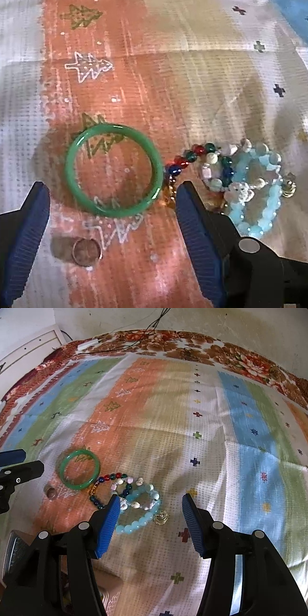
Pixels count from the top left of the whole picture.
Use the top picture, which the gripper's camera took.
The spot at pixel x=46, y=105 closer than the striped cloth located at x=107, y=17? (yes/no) Yes
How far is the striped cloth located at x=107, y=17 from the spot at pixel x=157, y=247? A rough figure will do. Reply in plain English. Estimated: 22 centimeters.
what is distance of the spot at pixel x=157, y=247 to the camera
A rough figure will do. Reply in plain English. Maybe 20 centimeters.
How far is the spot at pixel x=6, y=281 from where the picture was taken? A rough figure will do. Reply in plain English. I'd say 6 centimeters.
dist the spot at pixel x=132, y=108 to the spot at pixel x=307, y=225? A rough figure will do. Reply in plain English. It's about 19 centimeters.
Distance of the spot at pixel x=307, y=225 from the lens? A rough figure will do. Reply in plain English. About 23 centimeters from the camera.
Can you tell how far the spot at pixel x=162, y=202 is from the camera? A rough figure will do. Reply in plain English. I'd say 21 centimeters.
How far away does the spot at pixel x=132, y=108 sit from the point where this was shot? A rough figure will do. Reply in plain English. Depth: 24 centimeters.
